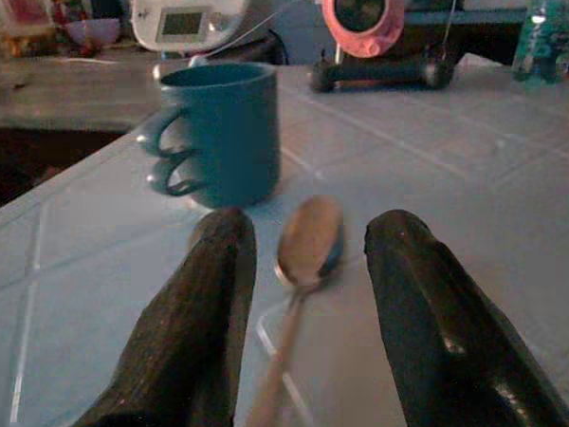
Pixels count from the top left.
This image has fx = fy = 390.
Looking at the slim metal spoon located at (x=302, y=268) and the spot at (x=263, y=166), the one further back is the spot at (x=263, y=166).
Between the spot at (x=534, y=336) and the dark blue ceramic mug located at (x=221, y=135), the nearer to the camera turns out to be the spot at (x=534, y=336).
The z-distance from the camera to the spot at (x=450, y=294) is 6.6 cm.
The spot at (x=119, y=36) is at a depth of 105.3 cm.
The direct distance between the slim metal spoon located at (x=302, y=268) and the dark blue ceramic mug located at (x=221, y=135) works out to 9.3 cm.
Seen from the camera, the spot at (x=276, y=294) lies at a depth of 20.7 cm.
